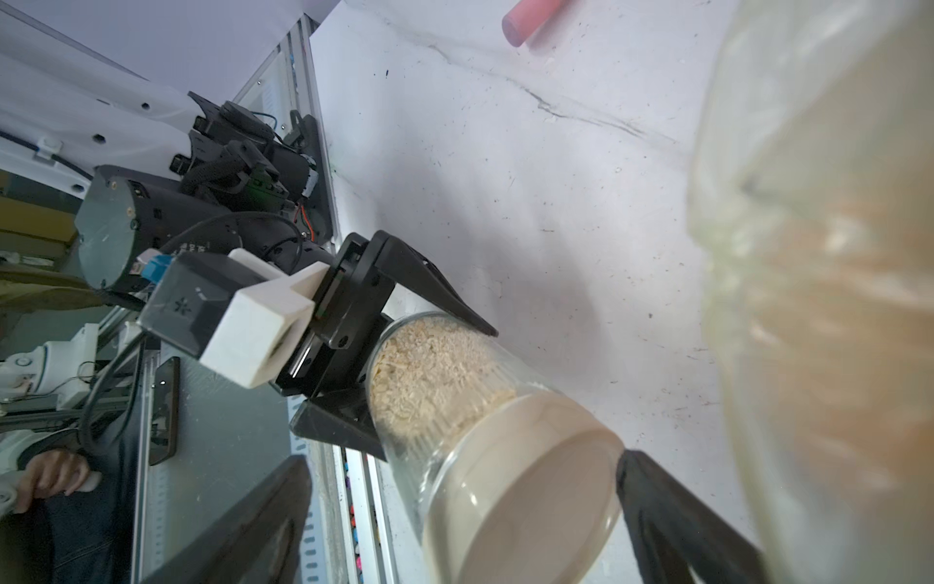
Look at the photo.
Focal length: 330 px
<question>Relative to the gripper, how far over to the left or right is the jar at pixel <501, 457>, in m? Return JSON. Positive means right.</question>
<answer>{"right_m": 0.012}</answer>
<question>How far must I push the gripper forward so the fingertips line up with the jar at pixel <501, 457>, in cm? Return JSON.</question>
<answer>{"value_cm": 0.6}</answer>
